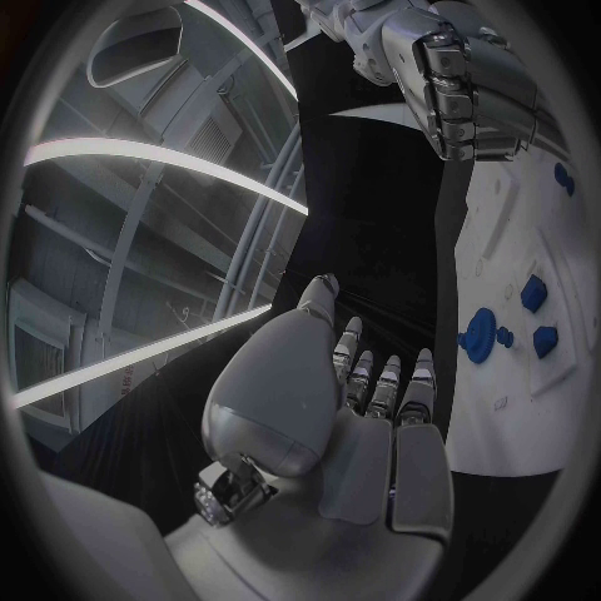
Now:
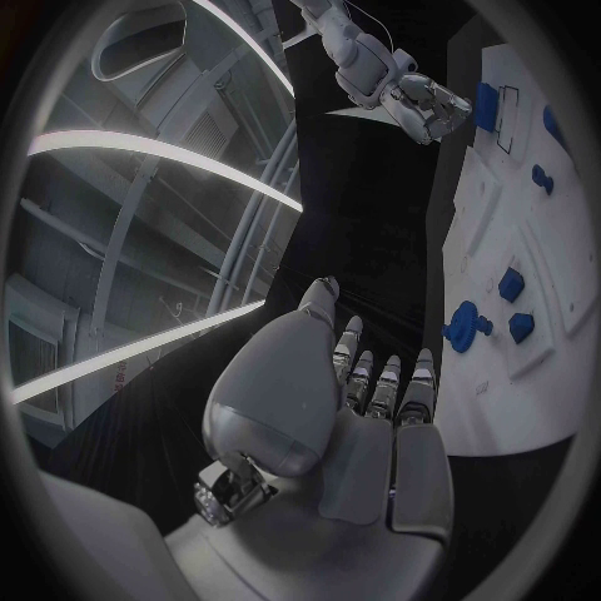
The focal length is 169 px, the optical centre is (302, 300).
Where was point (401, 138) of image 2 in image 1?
[405, 136]
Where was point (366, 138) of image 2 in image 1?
[370, 138]
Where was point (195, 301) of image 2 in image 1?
[202, 305]
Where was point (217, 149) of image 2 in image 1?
[222, 154]
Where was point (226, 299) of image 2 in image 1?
[232, 304]
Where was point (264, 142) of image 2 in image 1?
[269, 146]
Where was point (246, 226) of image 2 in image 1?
[251, 230]
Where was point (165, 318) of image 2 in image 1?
[172, 323]
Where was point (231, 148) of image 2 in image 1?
[235, 153]
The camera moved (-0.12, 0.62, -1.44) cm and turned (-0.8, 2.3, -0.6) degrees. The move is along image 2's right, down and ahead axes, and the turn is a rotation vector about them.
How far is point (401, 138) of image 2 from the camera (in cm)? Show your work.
In image 1: (405, 136)
Lens distortion: too large to triangulate
Depth by eye ≈ 72.1 cm
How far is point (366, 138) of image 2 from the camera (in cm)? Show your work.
In image 1: (370, 138)
Lens distortion: too large to triangulate
Depth by eye ≈ 86.0 cm
